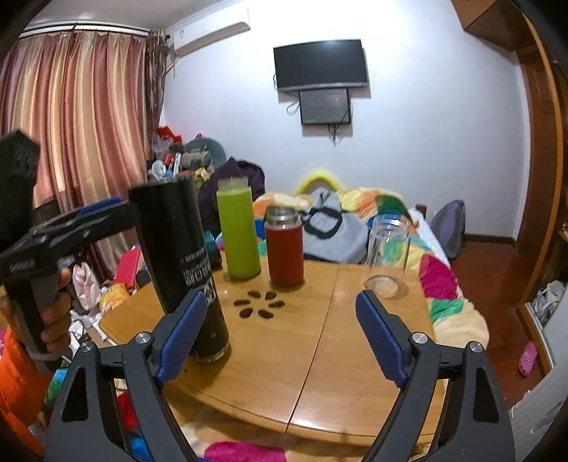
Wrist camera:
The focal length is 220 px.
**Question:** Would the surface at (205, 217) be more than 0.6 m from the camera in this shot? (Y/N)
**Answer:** Y

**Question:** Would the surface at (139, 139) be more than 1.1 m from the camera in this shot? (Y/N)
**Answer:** Y

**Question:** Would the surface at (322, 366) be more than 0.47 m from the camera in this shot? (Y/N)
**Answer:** N

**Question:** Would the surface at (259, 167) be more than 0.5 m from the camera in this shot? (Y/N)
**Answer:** Y

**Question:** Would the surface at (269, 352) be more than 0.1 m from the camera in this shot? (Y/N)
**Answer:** Y

